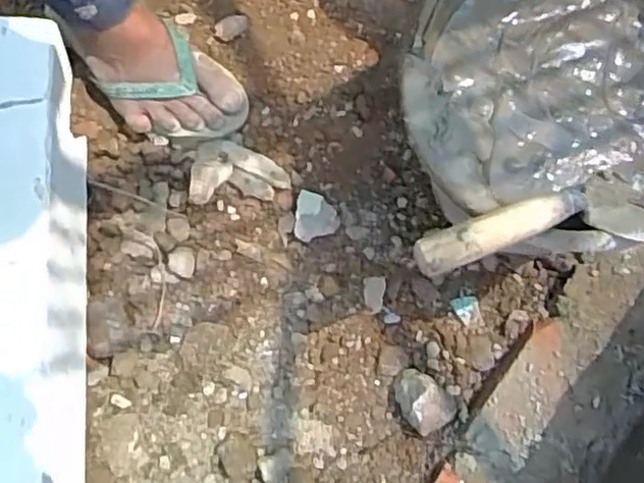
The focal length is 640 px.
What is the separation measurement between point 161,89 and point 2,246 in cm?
23.5

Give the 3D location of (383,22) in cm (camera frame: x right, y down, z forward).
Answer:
(7.5, -26.8, 78.9)

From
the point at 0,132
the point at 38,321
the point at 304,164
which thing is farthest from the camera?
the point at 304,164

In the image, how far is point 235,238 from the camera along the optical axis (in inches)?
28.19

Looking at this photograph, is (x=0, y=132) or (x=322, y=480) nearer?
(x=0, y=132)

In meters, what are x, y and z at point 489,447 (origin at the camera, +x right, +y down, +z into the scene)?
(0.169, 0.208, 0.651)

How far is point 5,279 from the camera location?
0.563 metres

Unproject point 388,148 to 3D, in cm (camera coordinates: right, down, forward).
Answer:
(7.9, -11.0, 75.9)

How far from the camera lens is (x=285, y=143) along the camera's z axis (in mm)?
748

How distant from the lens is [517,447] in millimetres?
652

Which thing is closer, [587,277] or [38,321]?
[38,321]

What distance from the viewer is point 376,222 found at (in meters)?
0.735

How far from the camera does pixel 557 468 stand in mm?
647

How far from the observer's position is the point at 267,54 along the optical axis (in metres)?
0.775

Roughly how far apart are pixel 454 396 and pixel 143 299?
351mm

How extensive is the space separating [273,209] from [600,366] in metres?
0.384

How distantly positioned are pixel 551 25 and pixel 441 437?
0.426 m

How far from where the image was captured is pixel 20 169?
1.947ft

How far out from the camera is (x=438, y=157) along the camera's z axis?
1.730ft

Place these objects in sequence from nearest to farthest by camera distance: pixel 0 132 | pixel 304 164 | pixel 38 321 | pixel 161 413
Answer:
pixel 38 321
pixel 0 132
pixel 161 413
pixel 304 164

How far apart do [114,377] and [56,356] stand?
0.111 m

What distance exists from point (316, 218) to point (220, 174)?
11.6 cm
